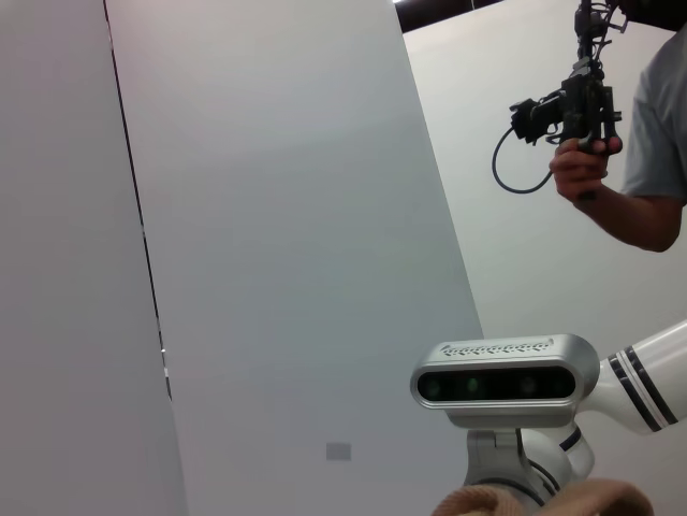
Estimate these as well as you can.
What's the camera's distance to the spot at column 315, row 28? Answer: 35.7 in
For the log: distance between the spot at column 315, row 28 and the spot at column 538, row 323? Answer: 76.8 in
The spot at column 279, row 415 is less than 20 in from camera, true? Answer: no
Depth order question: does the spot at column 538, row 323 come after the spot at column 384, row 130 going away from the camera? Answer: yes
